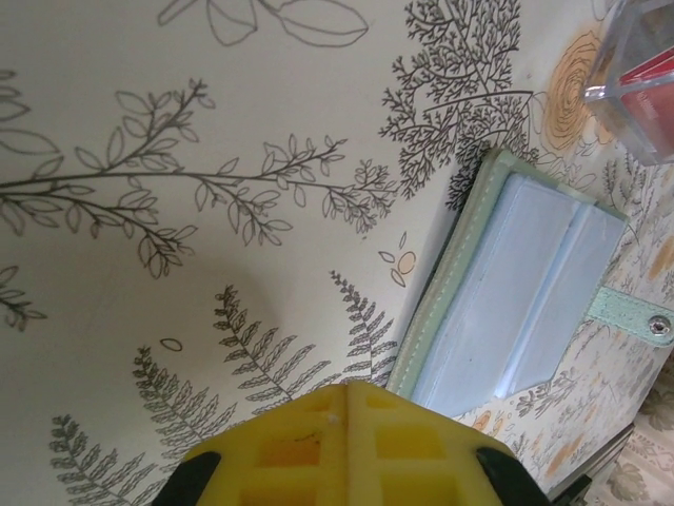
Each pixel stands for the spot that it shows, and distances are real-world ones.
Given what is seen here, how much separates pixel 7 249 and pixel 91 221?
0.038 ft

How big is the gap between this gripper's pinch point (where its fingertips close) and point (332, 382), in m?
0.03

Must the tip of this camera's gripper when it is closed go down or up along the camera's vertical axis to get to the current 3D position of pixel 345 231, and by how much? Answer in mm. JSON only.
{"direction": "up", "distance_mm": 40}

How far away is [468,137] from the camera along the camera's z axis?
118mm

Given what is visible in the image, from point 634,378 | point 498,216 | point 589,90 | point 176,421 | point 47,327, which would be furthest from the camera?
point 634,378

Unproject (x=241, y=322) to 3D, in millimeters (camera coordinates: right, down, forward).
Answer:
(-22, 15, 92)

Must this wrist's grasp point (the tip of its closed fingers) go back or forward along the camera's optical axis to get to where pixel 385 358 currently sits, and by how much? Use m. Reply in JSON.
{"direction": "forward", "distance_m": 0.040}

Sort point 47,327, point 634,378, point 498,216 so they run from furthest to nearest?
point 634,378
point 498,216
point 47,327

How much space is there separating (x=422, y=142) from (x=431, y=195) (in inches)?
0.65

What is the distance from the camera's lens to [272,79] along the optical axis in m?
0.08

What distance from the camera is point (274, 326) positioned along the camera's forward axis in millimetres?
99

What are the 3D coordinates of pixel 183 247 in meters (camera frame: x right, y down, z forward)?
(-0.030, -0.001, 0.077)

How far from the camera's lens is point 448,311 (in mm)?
132

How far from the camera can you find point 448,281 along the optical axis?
12.8 centimetres

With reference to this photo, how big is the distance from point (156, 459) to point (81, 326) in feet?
0.13

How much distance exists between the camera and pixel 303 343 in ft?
0.35

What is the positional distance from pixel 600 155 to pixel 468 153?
9.8cm

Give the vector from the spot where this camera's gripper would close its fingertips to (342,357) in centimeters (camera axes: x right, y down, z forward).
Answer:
(-0.1, -0.4, 2.6)

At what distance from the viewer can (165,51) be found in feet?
0.21

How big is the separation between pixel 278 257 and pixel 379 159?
0.03 meters

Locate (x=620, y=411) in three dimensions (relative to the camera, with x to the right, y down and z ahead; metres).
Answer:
(0.351, 0.198, 0.508)

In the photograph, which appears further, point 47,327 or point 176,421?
point 176,421

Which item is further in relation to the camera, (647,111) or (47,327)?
(647,111)

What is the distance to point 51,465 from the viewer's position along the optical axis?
7.7 cm

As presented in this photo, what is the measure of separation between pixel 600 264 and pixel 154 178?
0.675ft

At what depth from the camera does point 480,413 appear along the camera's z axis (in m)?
0.21
